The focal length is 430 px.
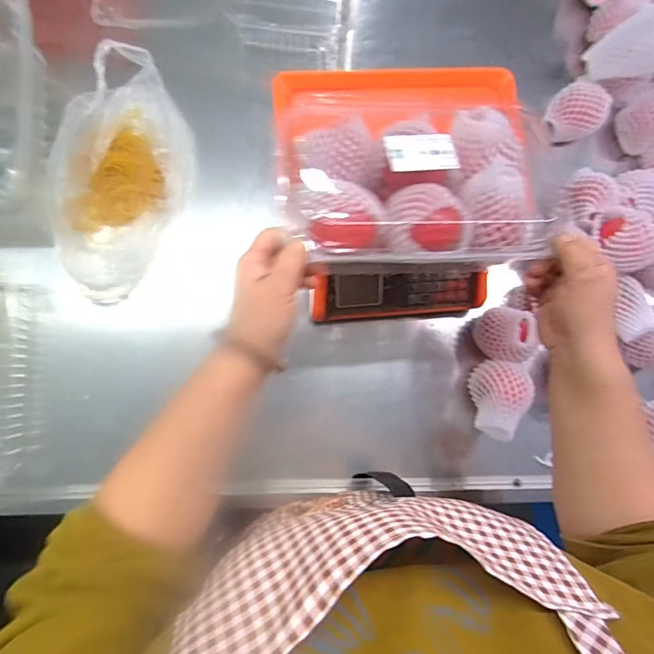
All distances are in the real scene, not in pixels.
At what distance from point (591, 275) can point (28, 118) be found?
62.0 cm

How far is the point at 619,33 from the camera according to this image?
0.557m

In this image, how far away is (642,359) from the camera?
56.2 centimetres

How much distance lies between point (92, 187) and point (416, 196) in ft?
1.399

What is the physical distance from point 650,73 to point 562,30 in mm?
167

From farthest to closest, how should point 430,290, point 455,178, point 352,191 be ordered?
point 430,290 > point 455,178 > point 352,191

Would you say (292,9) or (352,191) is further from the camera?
(292,9)

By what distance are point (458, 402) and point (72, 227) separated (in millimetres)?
588

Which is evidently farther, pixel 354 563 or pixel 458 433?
pixel 458 433

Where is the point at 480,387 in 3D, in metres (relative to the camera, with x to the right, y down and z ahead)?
(0.195, 0.077, 0.540)

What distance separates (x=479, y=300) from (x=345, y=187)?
0.898ft

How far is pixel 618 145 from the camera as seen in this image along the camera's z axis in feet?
2.054

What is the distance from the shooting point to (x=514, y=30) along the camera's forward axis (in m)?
0.660

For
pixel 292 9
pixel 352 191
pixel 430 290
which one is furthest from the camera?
pixel 292 9

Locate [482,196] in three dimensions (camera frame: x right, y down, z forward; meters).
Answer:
(0.142, -0.120, 0.389)

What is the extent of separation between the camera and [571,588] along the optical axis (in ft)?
0.772

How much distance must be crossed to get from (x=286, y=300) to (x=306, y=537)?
0.573 ft

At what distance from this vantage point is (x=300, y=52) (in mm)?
618

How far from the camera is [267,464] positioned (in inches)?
27.43

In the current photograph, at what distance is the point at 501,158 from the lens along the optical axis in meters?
0.414

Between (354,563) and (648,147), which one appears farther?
(648,147)

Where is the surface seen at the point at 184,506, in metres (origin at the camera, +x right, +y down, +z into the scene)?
(-0.113, 0.143, 0.339)

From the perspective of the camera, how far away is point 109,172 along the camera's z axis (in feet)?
1.848
